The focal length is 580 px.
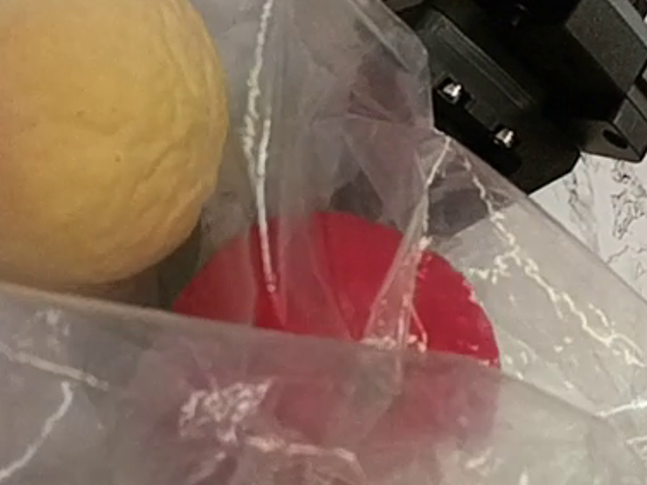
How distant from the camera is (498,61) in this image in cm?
14.7

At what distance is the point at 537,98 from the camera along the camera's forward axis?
0.499 feet

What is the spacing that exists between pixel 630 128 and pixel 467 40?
49mm

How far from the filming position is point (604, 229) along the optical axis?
0.870 ft

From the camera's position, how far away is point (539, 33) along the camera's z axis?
0.13 metres

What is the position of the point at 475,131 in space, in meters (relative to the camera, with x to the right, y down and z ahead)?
(0.042, -0.031, 0.155)

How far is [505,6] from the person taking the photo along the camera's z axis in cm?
13.6

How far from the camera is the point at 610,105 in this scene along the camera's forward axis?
5.23 inches

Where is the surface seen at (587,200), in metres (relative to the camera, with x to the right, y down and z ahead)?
(0.131, -0.022, 0.268)

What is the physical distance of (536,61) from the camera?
0.14 metres

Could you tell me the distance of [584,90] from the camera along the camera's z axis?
0.14m

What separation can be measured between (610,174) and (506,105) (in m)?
0.17

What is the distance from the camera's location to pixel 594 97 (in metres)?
0.14

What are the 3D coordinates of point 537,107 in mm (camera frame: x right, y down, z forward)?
(60, -38, 153)
